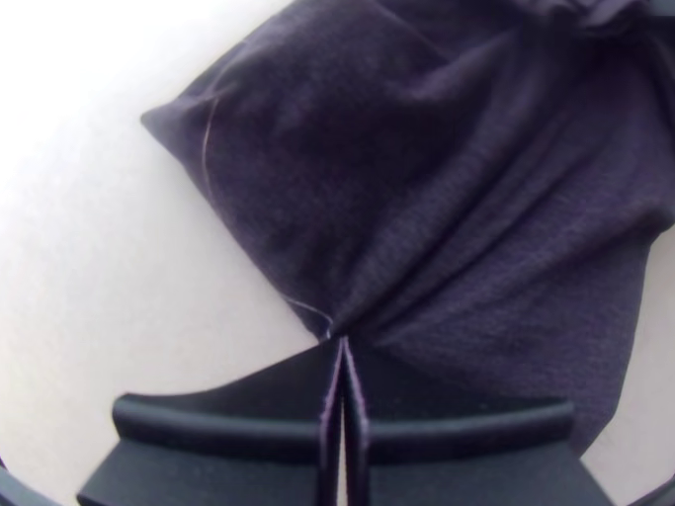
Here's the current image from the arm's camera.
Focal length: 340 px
Q1. Give me the direct distance from pixel 184,294 to pixel 177,346.
[a] 3.0 centimeters
[b] 1.8 centimeters
A1. b

Q2. What's the depth of pixel 184,294 in this frame?
[a] 10.1 centimeters
[b] 18.4 centimeters
[c] 33.7 centimeters
A2. a

Q3. Say the depth of pixel 599,193.
[a] 23.2 centimeters
[b] 4.9 centimeters
[c] 50.3 centimeters
[d] 10.7 centimeters
A3. d

Q4. depth from camera for pixel 333,188
[a] 2.7 centimeters
[b] 20.9 centimeters
[c] 10.5 centimeters
[d] 5.3 centimeters
A4. c

Q5. Looking at this photo, what's the depth of pixel 466,250?
[a] 5.6 centimeters
[b] 10.6 centimeters
A5. b

Q6. How far does pixel 603,208 lie from the point of view of this shot?
[a] 4.4 centimeters
[b] 16.2 centimeters
[c] 6.8 centimeters
[d] 10.5 centimeters
A6. d

